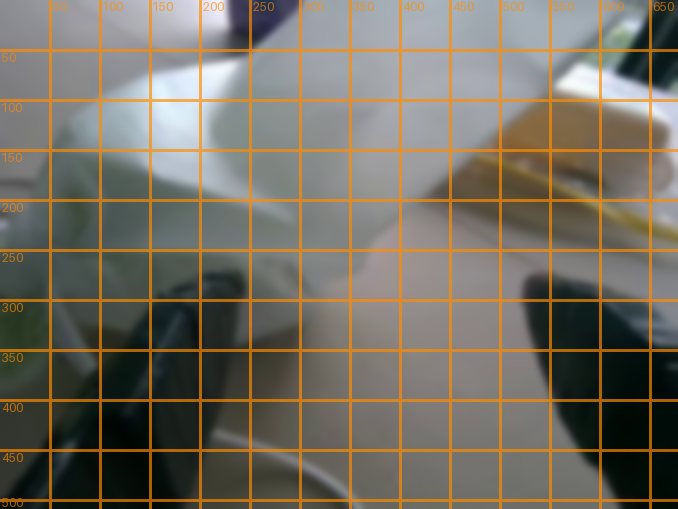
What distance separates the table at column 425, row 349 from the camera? 0.177 m.
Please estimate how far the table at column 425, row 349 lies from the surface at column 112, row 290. 0.121 m.
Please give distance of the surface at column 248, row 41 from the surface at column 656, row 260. 0.390 m.
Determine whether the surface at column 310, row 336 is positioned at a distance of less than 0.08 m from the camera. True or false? False.
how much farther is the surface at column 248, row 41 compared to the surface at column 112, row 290 0.299 m.
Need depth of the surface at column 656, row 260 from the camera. 0.235 m.
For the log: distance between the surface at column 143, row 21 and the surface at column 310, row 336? 0.418 m.
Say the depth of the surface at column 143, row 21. 0.430 m.
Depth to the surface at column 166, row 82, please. 0.155 m.
